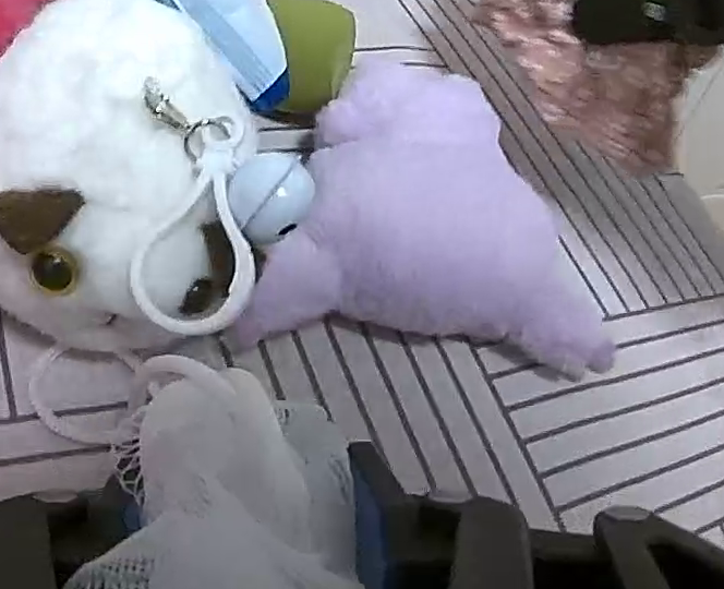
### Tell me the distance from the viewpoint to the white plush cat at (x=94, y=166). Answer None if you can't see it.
6 inches

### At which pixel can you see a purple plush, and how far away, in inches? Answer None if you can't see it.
(x=433, y=219), 8 inches

